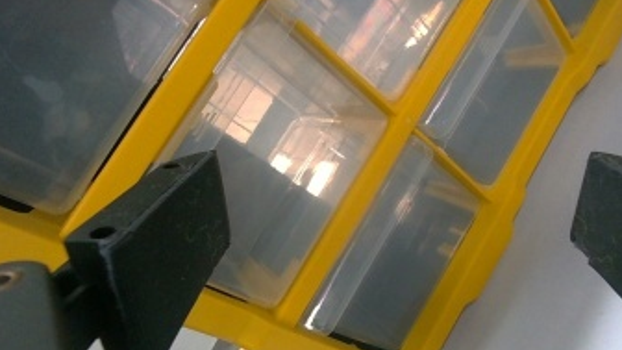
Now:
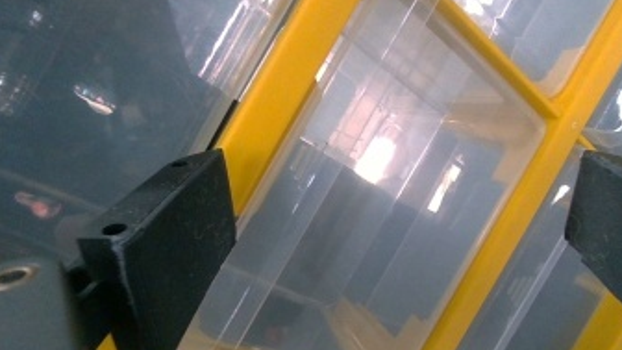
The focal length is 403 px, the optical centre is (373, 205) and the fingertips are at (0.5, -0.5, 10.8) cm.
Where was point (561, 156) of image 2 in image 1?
[400, 143]
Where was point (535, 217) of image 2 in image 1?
[380, 189]
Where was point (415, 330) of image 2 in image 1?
[291, 268]
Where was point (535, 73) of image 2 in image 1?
[379, 83]
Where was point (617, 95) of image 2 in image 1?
[441, 100]
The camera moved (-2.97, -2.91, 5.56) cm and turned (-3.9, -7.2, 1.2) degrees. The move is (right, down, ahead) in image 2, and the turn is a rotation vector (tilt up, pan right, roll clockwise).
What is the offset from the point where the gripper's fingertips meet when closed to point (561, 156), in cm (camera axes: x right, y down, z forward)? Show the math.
Match in image 1: (400, 143)
Lens distortion: small
With the camera's turn undone = (400, 143) rotated by (3.9, 7.2, -1.2) degrees = (451, 112)
Shift in x = 451 − 561 = -110 px
Pixels from centre = 451 − 373 = 78 px
Depth = (focal length × move right − pixels from centre × move ahead) ÷ shift = (403 × (-2.97) − 78 × 5.56) ÷ (-110) = (-1196.91 − 433.68) ÷ (-110) = -1630.59 ÷ (-110) = 14.8 cm
Right of the camera = (x − centre x) × depth ÷ focal length = (561 − 373) × 14.8 ÷ 403 = 6.9 cm
Down from the camera = (y − centre y) × depth ÷ focal length = (156 − 205) × 14.8 ÷ 403 = -1.8 cm
From the fingertips = (right, down, depth) − fingertips = (6.9, -1.8, 14.8) − (0.5, -0.5, 10.8) = (6.4, -1.3, 4.0) cm
If I closed now, would that point be between the fingertips? no
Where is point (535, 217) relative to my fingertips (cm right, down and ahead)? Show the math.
Match in image 1: (380, 189)
Lens distortion: small
With the camera's turn undone = (380, 189) rotated by (3.9, 7.2, -1.2) degrees = (431, 160)
Shift in x = 431 − 535 = -104 px
Pixels from centre = 431 − 373 = 58 px
Depth = (focal length × move right − pixels from centre × move ahead) ÷ shift = (403 × (-2.97) − 58 × 5.56) ÷ (-104) = (-1196.91 − 322.48) ÷ (-104) = -1519.39 ÷ (-104) = 14.6 cm
Right of the camera = (x − centre x) × depth ÷ focal length = (535 − 373) × 14.6 ÷ 403 = 5.9 cm
Down from the camera = (y − centre y) × depth ÷ focal length = (217 − 205) × 14.6 ÷ 403 = 0.4 cm
From the fingertips = (right, down, depth) − fingertips = (5.9, 0.4, 14.6) − (0.5, -0.5, 10.8) = (5.4, 0.9, 3.8) cm
If I closed now, would that point be between the fingertips? no
